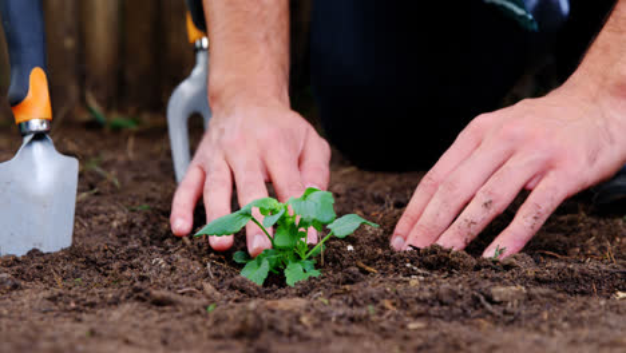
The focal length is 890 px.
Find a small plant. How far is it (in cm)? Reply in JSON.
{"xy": [286, 234], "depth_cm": 63.5}
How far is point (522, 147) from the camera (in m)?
0.70
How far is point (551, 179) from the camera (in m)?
0.69
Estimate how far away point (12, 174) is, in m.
0.71
